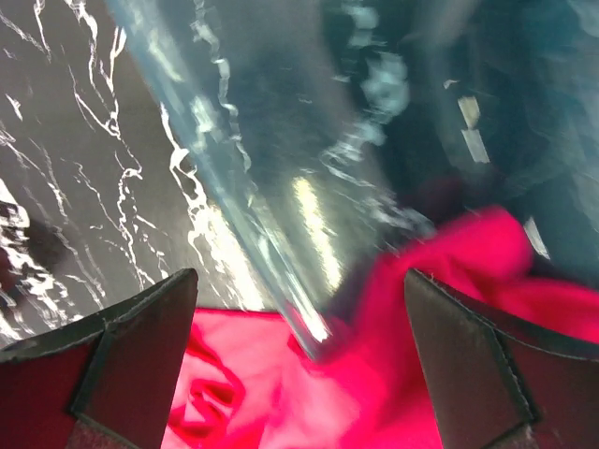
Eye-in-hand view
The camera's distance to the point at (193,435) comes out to 12.3 inches.
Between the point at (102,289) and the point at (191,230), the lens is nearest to the point at (191,230).
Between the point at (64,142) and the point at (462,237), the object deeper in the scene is the point at (64,142).
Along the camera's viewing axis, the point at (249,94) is 7.9 inches out.
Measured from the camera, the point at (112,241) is 11.2 inches away.
